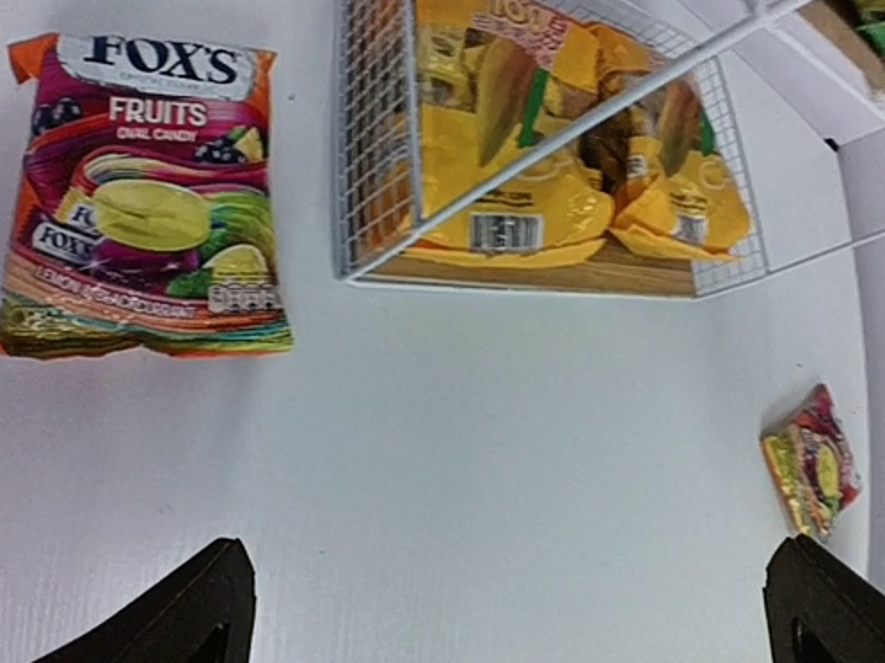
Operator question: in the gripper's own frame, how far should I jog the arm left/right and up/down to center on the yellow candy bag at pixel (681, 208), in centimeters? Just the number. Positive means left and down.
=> [-11.0, 3.9]
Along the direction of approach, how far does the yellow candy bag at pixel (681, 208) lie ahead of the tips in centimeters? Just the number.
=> 30.3
